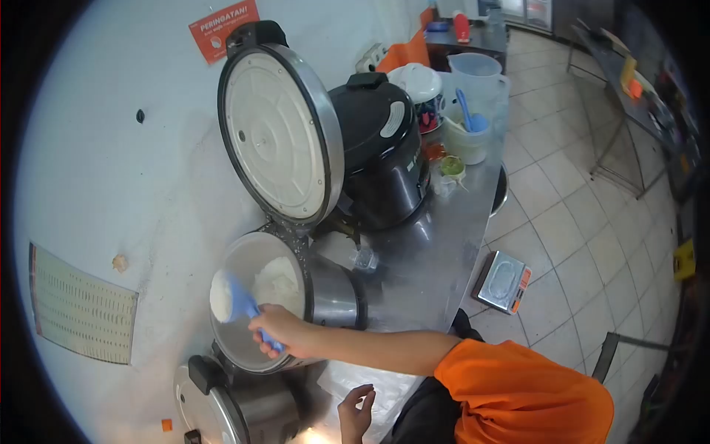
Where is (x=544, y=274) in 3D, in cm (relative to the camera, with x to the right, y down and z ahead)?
(117.3, 33.1, 109.5)

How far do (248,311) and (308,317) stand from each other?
130 millimetres

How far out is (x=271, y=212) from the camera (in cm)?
50.6

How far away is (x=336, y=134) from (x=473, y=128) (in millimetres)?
595

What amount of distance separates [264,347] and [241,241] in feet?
1.431

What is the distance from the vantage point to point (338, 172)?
12.42 inches

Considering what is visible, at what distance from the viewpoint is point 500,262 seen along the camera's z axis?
120.0cm

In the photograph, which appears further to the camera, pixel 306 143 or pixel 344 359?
pixel 306 143

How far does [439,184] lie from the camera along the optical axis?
712mm

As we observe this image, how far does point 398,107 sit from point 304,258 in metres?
0.420

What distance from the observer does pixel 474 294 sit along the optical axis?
120.0cm

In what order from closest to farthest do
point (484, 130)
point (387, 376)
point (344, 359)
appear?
point (344, 359) → point (387, 376) → point (484, 130)

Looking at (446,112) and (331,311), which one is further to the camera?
(446,112)

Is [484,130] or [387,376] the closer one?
[387,376]

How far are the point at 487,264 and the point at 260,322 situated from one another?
51.87 inches

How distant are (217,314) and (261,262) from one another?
14.11 inches

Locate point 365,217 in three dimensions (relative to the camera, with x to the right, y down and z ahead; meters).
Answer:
(0.009, -0.017, 0.770)

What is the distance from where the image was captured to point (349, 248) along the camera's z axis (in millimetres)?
967

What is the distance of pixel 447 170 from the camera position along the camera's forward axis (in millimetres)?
755

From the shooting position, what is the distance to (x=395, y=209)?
740mm

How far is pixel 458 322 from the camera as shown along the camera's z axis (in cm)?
124.2

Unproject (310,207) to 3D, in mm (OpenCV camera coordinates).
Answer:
(-96, -28, 406)

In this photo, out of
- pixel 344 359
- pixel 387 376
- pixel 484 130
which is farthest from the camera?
pixel 484 130
